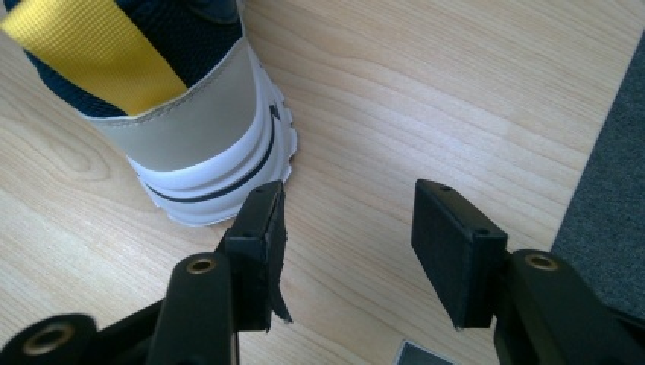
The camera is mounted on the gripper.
(1) Can you tell if point (379, 320) is more than 0.3 m away from the camera? Answer yes or no.
Solution: No.
(2) Depth reading at point (463, 47) in m? Roughly is fine.
Solution: 0.19 m.
(3) Which is nearer in depth, point (388, 81) or point (274, 347)?
Solution: Point (274, 347).
(4) Where along the depth axis is point (405, 207), counting from the camera in m? Roughly is fine.
Solution: 0.17 m.
(5) Say the depth of point (279, 85). (Unit: m) Roughly is fine.
Solution: 0.19 m.
(6) Is the camera more than 0.3 m away from point (17, 169)? Answer yes or no.
Solution: No.
(7) How far is it from point (405, 207) over to point (463, 47) in m? Roughly is fine.
Solution: 0.10 m.
(8) I'd like to know the distance between point (17, 169) and point (388, 81). (Unit: m) Roughly is fine.
Solution: 0.22 m.
